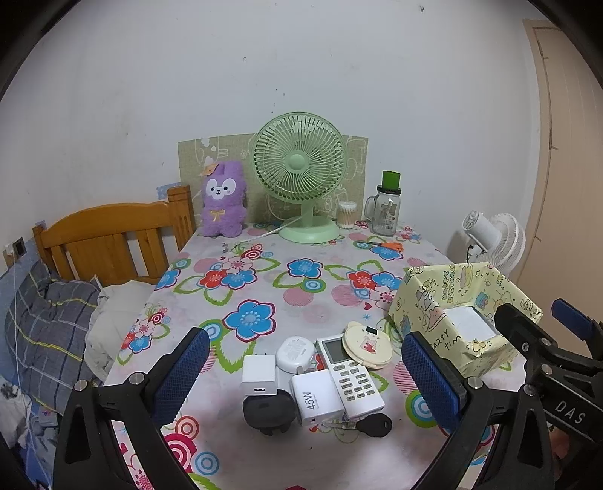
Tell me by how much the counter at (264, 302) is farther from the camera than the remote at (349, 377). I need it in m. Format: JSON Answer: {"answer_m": 0.148}
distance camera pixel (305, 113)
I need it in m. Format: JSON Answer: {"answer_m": 0.412}
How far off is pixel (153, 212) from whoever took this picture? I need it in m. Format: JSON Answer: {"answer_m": 0.618}
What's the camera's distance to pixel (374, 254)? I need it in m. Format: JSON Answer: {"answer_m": 0.541}
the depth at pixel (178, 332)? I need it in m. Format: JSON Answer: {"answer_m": 0.312}
